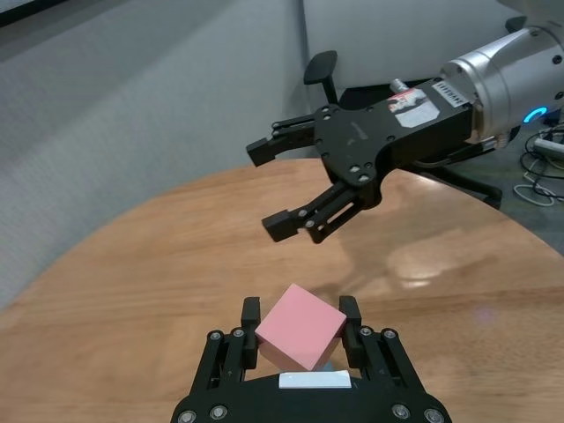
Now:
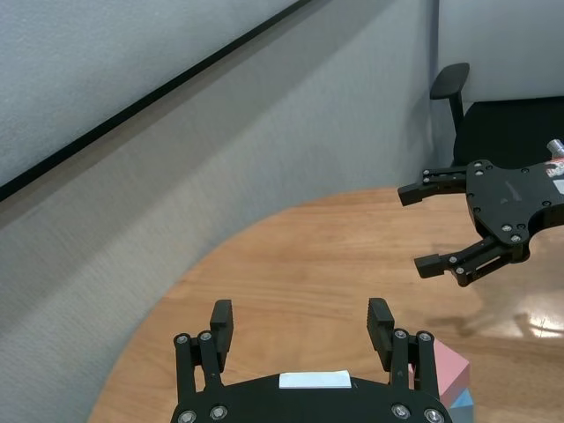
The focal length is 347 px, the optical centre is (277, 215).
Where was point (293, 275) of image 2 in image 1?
[153, 272]
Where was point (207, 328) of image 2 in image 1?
[42, 358]
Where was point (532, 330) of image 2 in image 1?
[401, 282]
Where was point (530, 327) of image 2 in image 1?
[400, 280]
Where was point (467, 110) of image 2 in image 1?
[340, 96]
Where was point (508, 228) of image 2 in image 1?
[356, 169]
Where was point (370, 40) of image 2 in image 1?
[236, 22]
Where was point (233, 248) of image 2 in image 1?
[84, 254]
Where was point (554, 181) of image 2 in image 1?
[396, 116]
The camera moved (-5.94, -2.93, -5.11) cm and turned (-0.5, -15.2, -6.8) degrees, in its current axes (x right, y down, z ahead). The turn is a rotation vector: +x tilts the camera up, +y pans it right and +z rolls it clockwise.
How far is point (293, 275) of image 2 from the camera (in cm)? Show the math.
Same point in image 1: (153, 272)
Lens distortion: small
Without the rotation = (153, 272) rotated by (0.5, 15.2, 6.8) degrees = (245, 257)
Parallax in x = 245 − 293 = -48 px
Pixels from centre = 245 − 277 = -32 px
Depth = (focal length × move right − pixels from centre × move ahead) ÷ parallax = (347 × (-5.94) − (-32) × (-5.11)) ÷ (-48) = (-2061.18 − 163.52) ÷ (-48) = -2224.7 ÷ (-48) = 46.3 cm
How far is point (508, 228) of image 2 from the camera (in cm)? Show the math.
Same point in image 1: (356, 169)
Lens distortion: small
Without the rotation = (356, 169) rotated by (0.5, 15.2, 6.8) degrees = (468, 177)
Parallax in y = 177 − 228 = -51 px
Pixels from centre = 177 − 215 = -38 px
Depth = (focal length × move down − pixels from centre × move ahead) ÷ parallax = (347 × (-2.93) − (-38) × (-5.11)) ÷ (-51) = (-1016.71 − 194.18) ÷ (-51) = -1210.89 ÷ (-51) = 23.7 cm
